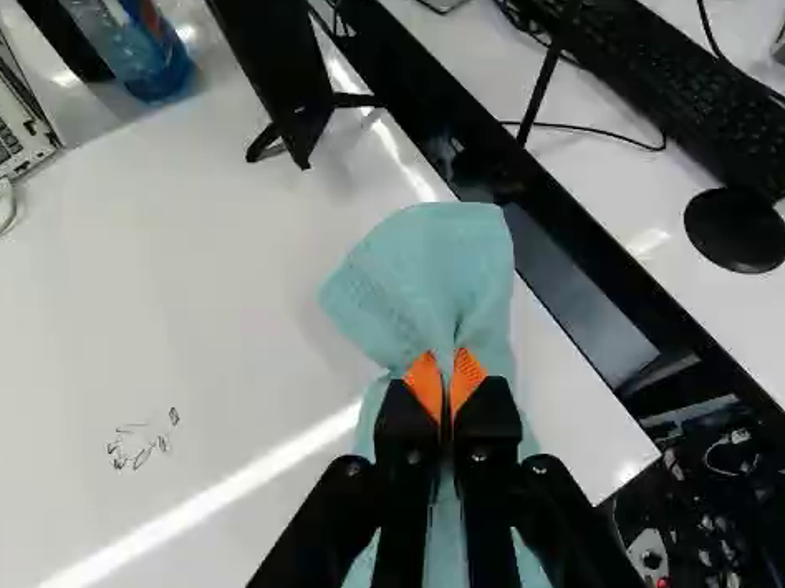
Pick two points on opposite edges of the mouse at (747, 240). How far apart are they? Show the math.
Real span: about 8.9 cm
Edges: (701, 194), (775, 268)
Apparent span = sqrt((775 - 701)^2 + (268 - 194)^2) = 105 px
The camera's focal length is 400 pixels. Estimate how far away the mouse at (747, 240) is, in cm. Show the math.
Depth = focal length * real span / apparent span = 400 * 8.9 / 105 = 33.9 cm
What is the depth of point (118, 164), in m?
0.407
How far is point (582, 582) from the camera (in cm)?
9.6
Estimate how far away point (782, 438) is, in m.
0.302
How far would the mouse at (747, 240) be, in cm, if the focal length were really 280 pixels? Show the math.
Depth = focal length * real span / apparent span = 280 * 8.9 / 105 = 23.7 cm
